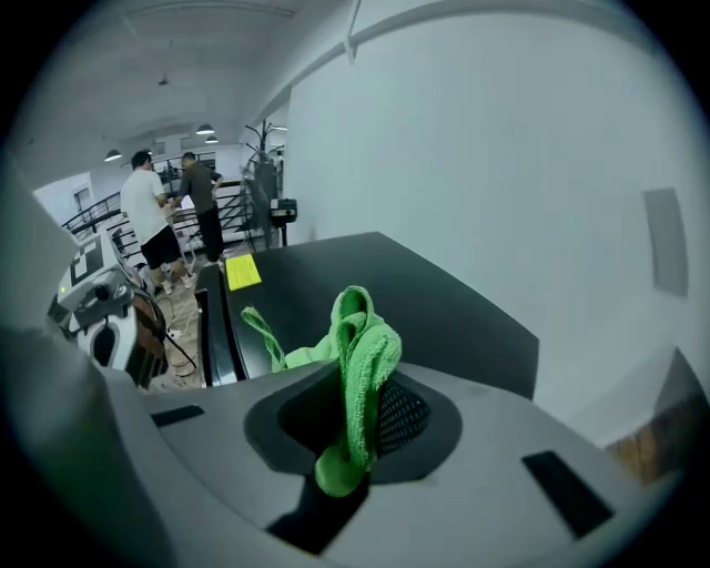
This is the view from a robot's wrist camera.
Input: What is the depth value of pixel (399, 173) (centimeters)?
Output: I'd say 58.1 centimeters.
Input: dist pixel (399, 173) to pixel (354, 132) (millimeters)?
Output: My estimate is 376 millimeters.
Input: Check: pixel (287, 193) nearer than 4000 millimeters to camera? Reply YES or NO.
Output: YES
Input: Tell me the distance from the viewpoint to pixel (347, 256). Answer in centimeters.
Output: That's 29.5 centimeters.
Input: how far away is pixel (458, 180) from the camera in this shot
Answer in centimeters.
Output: Somewhere near 43.0 centimeters.
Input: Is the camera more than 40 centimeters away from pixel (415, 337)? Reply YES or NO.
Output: NO
